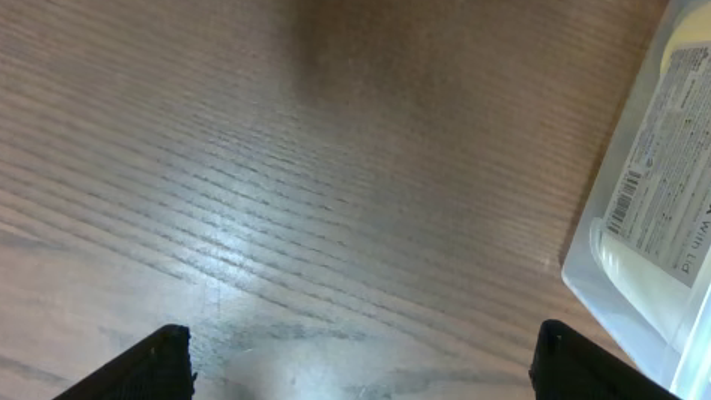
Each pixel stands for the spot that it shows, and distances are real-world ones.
est. distance the spot at <455, 15> to the spot at <448, 388> = 0.183 metres
the spot at <193, 321> range from camera = 0.234 metres
depth of the spot at <448, 388> = 0.256 metres
3D distance between the spot at <683, 102> and the spot at <409, 45> = 0.106 metres
camera distance the spot at <346, 364> minus the spot at <409, 45> = 0.040 metres
depth at the spot at <683, 102> = 0.176 metres
the spot at <455, 15> depth estimate = 0.206 metres
